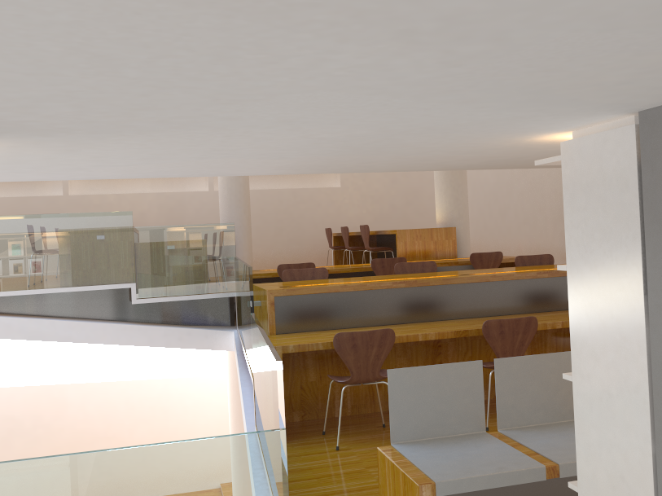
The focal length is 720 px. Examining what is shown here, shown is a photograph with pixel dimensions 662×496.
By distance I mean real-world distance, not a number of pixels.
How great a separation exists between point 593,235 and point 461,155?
76cm

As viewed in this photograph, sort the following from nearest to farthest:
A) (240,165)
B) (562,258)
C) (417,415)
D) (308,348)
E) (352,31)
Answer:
(352,31)
(240,165)
(417,415)
(308,348)
(562,258)

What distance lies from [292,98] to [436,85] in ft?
0.91

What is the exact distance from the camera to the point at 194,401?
1162 centimetres

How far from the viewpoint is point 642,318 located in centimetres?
181

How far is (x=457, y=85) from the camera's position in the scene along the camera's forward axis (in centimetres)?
134

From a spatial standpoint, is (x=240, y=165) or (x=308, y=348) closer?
(x=240, y=165)

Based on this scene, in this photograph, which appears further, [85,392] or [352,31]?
[85,392]

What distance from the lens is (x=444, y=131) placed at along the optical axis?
6.50ft

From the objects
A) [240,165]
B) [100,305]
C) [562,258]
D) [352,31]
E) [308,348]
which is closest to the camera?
[352,31]

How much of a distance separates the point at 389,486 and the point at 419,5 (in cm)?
255

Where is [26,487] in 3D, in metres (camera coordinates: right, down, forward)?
(-1.14, 0.90, 2.76)

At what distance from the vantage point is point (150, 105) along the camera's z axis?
1412 millimetres

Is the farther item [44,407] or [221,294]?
[44,407]

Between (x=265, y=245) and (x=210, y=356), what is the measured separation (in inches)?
78.7

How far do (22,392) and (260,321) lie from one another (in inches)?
283

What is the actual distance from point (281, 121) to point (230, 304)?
6.79 metres

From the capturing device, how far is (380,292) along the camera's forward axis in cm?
522

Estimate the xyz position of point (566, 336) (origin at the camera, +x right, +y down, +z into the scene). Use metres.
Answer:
(1.81, 0.68, 5.53)

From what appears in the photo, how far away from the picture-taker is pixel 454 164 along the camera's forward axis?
304 cm

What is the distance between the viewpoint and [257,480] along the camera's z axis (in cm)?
297

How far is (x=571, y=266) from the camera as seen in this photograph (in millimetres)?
2109

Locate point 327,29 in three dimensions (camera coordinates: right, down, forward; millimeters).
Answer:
(-4, -287, 940)
